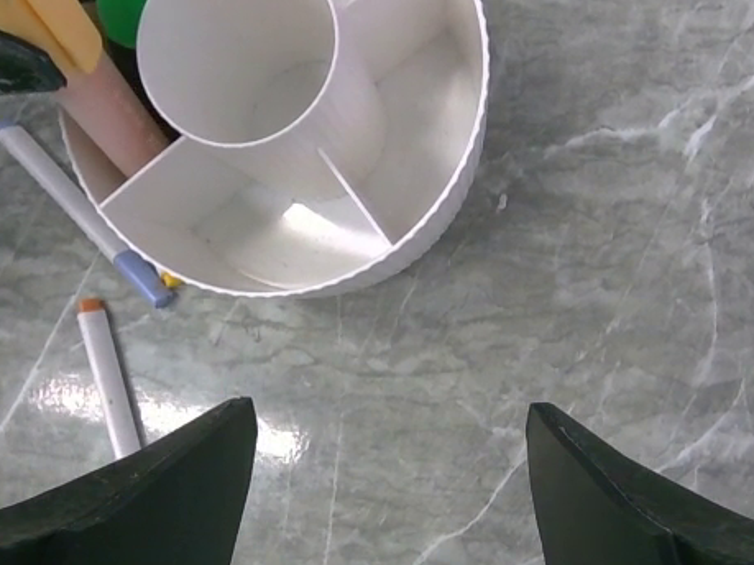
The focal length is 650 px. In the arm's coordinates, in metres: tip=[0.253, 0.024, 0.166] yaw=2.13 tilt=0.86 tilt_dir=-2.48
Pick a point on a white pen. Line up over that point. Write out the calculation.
White pen: pixel (23, 148)
Spot straight below the gripper: (444, 367)
Gap right in the image ≈ -0.205 m
Gap up in the image ≈ 0.107 m
Image right, in the arm's axes = (cos(yaw), sin(yaw)) = (cos(2.13), sin(2.13)) = (-0.531, 0.848)
Image up, in the arm's axes = (-sin(yaw), cos(yaw)) = (-0.848, -0.531)
Move = gap right × image right + gap up × image up = -0.205 × (-0.531, 0.848) + 0.107 × (-0.848, -0.531) = (0.018, -0.231) m
Goal = tip + move = (0.253, 0.024) + (0.018, -0.231) = (0.271, -0.207) m
Length of the move = √(0.018² + (-0.231)²) = 0.232 m
Already lined up (within 0.02 m)? 0.232 ≥ 0.02, so no
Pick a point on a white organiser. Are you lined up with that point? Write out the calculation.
White organiser: pixel (206, 214)
Spot straight below the gripper: (444, 367)
Gap right in the image ≈ -0.097 m
Gap up in the image ≈ 0.067 m
Image right, in the arm's axes = (cos(yaw), sin(yaw)) = (cos(2.13), sin(2.13)) = (-0.531, 0.848)
Image up, in the arm's axes = (-sin(yaw), cos(yaw)) = (-0.848, -0.531)
Move = gap right × image right + gap up × image up = -0.097 × (-0.531, 0.848) + 0.067 × (-0.848, -0.531) = (-0.005, -0.118) m
Goal = tip + move = (0.253, 0.024) + (-0.005, -0.118) = (0.248, -0.094) m
Length of the move = √((-0.005)² + (-0.118)²) = 0.118 m
Lined up (within 0.02 m)? 0.118 ≥ 0.02, so no
